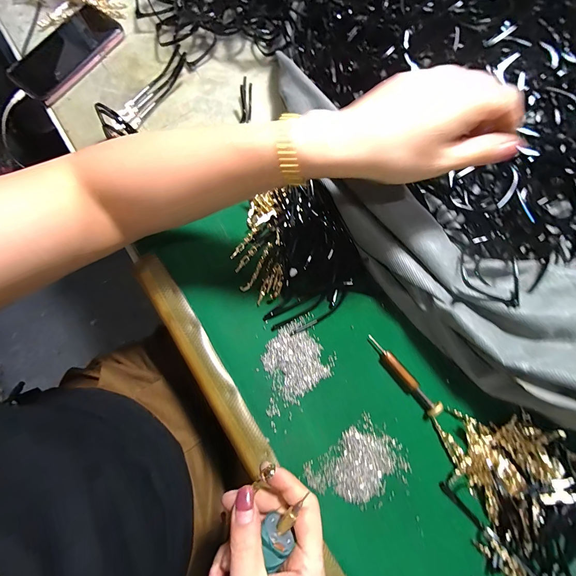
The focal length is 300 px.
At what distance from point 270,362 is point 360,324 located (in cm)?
10.6

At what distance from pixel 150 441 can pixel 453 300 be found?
391 mm

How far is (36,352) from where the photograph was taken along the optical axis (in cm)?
113.9

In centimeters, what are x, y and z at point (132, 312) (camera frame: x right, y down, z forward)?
(-63.5, 9.8, 123.4)

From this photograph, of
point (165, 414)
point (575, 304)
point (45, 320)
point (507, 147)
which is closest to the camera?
point (507, 147)

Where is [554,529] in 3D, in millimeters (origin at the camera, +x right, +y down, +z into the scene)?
(241, 219, 274)

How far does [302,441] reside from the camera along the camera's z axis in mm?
307

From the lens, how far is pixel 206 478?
0.40m

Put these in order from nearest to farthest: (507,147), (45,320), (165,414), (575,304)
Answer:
(507,147), (575,304), (165,414), (45,320)

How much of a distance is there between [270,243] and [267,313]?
0.08 meters

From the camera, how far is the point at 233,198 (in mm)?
261

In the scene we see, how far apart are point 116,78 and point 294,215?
13.32 inches

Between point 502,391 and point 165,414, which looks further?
point 165,414

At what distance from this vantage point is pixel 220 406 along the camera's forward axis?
1.026ft

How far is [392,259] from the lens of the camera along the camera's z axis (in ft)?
0.98

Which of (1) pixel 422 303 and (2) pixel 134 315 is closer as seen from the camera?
(1) pixel 422 303

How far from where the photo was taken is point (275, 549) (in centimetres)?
21.2

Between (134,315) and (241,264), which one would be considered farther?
(134,315)

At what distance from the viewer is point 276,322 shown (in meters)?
0.34

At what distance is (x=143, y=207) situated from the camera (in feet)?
0.82

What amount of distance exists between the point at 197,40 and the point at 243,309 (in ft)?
1.30

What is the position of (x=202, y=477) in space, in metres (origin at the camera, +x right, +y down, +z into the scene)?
(-0.112, 0.250, 0.399)

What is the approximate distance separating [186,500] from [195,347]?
0.674 ft
